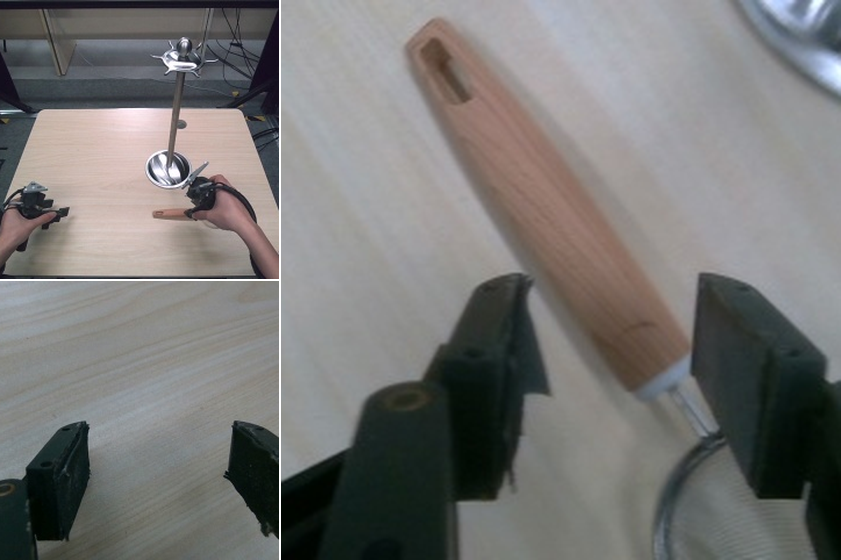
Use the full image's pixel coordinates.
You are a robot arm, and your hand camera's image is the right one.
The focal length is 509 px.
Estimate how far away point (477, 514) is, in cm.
16.1
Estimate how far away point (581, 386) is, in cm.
16.0
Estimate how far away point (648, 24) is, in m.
0.160
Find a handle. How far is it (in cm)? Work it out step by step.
Pixel: (539, 199)
Edges: (512, 232), (579, 181)
Size in pixels = √((579 − 512)² + (232 − 181)²) = 84 px
Physical size ≈ 2.5 cm
Distance from the camera = focal length × physical size / size in pixels = 509 × 2.5 / 84 = 15.1 cm
